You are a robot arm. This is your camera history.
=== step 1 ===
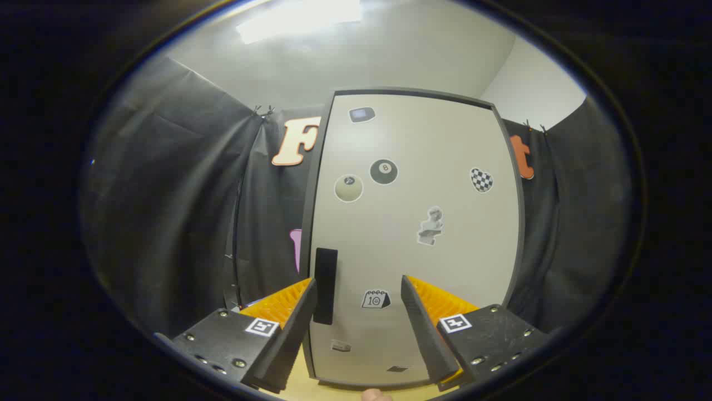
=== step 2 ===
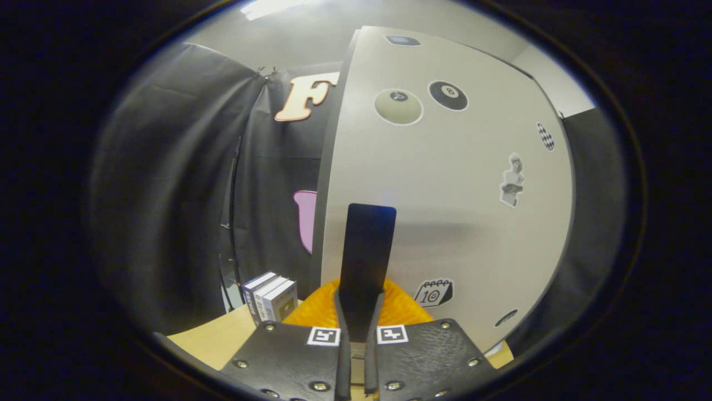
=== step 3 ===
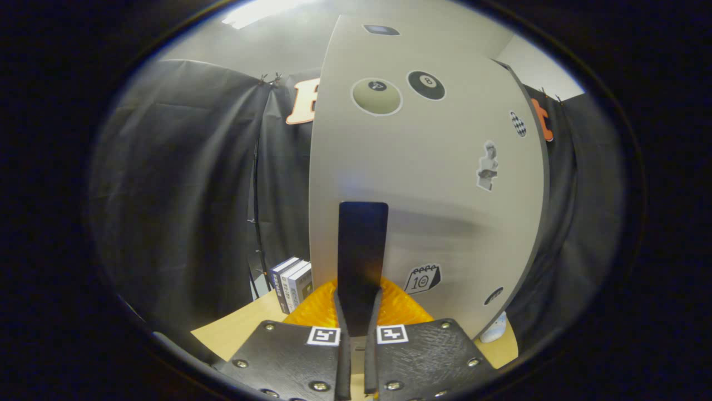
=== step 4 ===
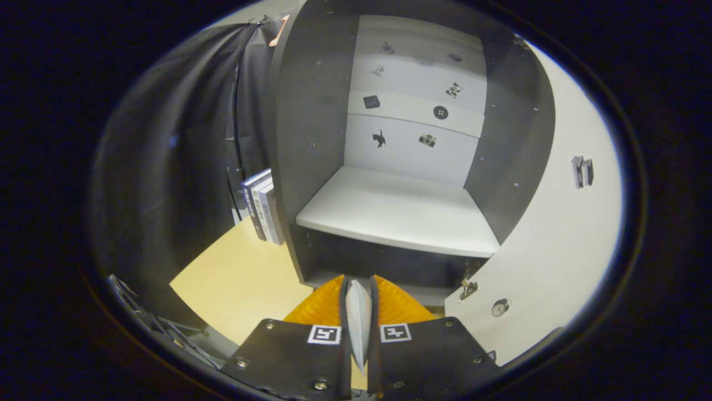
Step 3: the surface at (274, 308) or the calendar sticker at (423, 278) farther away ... The surface at (274, 308)
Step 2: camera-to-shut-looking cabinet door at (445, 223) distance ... 151 millimeters
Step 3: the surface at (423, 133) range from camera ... 145 millimeters
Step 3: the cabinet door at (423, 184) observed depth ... 151 millimeters
